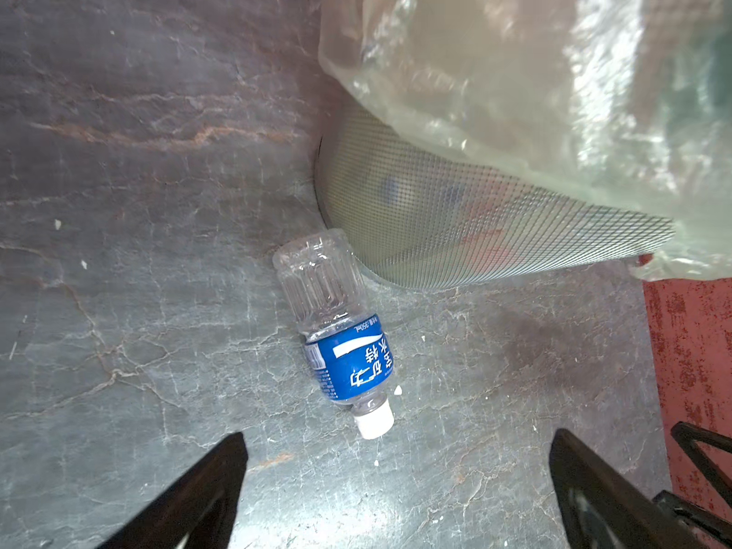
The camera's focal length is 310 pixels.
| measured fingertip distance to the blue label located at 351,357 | 14.1 centimeters |
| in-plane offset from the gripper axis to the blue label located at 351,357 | left by 3.3 centimeters; down by 6.9 centimeters |
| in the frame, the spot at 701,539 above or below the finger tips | below |
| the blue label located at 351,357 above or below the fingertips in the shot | above |
